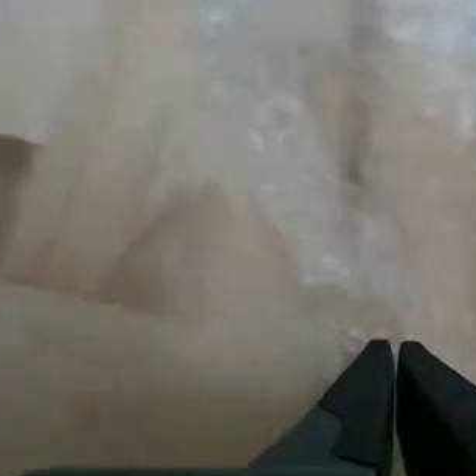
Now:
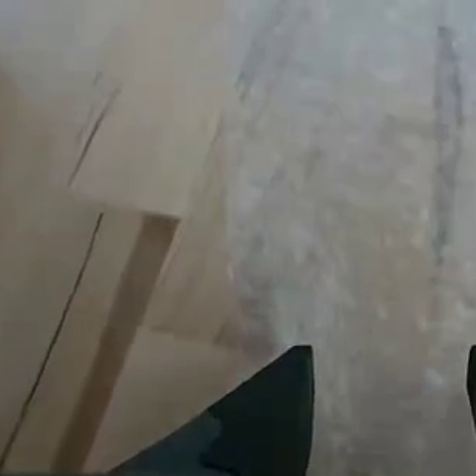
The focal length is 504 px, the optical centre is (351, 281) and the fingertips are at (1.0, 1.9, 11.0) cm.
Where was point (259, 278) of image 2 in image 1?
[148, 217]
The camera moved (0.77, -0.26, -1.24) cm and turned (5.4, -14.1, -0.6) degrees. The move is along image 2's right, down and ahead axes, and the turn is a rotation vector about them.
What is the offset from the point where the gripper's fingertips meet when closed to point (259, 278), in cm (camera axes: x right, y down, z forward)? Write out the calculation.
In image 1: (148, 217)
Lens distortion: small
Without the rotation = (148, 217) rotated by (-5.4, 14.1, 0.6) degrees = (283, 266)
Disparity in x = 283 − 259 = 24 px
Pixels from centre = 283 − 351 = -68 px
Depth = (focal length × move right − pixels from centre × move ahead) / disparity = (504 × 0.77 − (-68) × (-1.24)) / 24 = (388.08 − 84.32) / 24 = 303.76 / 24 = 12.7 cm
Right of the camera = (x − centre x) × depth / focal length = (259 − 351) × 12.7 / 504 = -2.3 cm
Down from the camera = (y − centre y) × depth / focal length = (278 − 281) × 12.7 / 504 = -0.1 cm
Offset = (right, down, depth) − fingertips = (-2.3, -0.1, 12.7) − (1.0, 1.9, 11.0) = (-3.3, -2.0, 1.7) cm
Would the fingertips close on that exact spot? no
